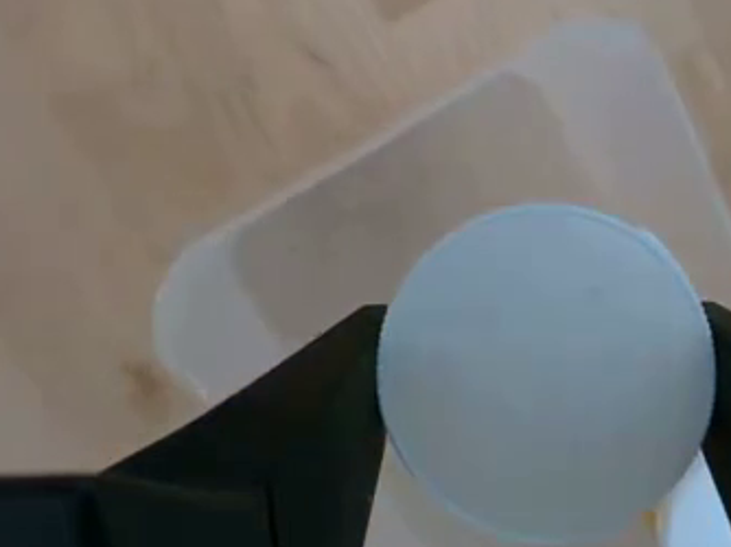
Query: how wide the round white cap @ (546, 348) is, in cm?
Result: It measures about 4.3 centimeters.
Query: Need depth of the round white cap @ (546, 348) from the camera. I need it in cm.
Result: Estimated at 9.0 centimeters.
